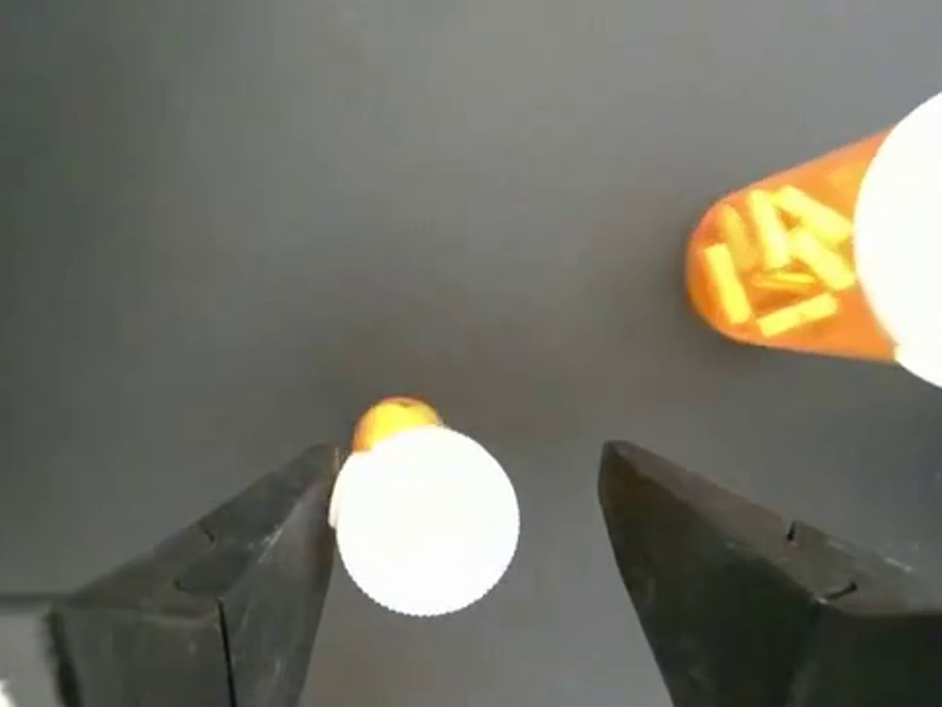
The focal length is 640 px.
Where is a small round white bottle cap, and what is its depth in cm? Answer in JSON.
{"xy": [424, 503], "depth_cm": 9.2}
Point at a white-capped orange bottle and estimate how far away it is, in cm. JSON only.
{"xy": [860, 258], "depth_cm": 9.2}
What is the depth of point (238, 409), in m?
0.15
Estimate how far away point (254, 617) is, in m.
0.07
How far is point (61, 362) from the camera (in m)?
0.15
